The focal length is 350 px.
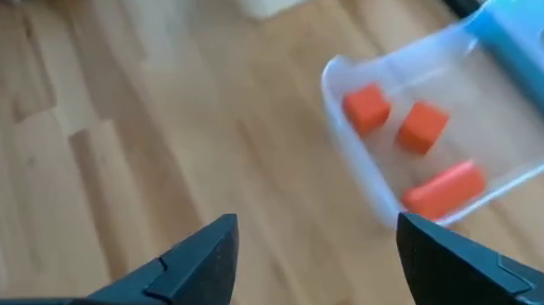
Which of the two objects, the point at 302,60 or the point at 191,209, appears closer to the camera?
the point at 191,209

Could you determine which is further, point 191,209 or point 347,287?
point 191,209

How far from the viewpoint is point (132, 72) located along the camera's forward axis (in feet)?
1.218

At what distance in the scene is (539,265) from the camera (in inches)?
10.40

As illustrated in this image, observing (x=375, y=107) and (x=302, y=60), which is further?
(x=302, y=60)

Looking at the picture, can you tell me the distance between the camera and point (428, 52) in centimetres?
35.1

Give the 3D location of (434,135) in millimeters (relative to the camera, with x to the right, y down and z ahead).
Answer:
(142, -15, 295)

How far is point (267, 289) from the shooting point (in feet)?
0.906

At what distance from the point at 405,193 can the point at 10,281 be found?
0.346 metres

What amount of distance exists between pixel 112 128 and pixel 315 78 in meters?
0.207

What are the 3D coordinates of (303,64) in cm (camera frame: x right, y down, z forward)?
(3.3, -9.1, 36.0)

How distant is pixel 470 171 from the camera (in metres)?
0.282

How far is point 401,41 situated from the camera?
0.361 m

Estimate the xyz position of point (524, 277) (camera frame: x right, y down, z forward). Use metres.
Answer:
(0.048, 0.024, 0.061)

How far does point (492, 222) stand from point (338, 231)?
131 millimetres

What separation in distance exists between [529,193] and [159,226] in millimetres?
325

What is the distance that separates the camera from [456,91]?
0.332 m

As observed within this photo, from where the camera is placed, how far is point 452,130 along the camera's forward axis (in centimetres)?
31.7

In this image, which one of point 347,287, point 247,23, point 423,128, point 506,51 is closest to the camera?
point 347,287

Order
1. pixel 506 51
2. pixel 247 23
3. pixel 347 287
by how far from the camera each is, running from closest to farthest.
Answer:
pixel 347 287, pixel 506 51, pixel 247 23

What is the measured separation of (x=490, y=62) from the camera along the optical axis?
13.39 inches

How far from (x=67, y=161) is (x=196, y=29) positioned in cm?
18.9

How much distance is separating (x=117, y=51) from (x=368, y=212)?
12.21 inches
